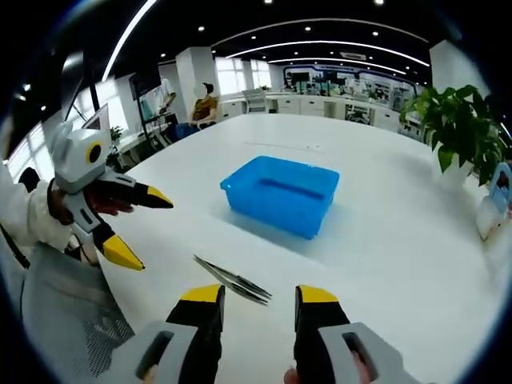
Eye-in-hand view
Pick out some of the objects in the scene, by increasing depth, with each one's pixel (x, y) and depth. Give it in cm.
metal tweezers: [240, 285], 18.8 cm
blue plastic bin: [294, 198], 29.9 cm
white cabinet: [389, 120], 153.6 cm
white cabinet: [316, 106], 204.1 cm
white cabinet: [291, 106], 222.4 cm
white office chair: [256, 99], 239.4 cm
white cabinet: [230, 110], 279.2 cm
computer monitor: [332, 76], 317.7 cm
computer monitor: [299, 76], 346.5 cm

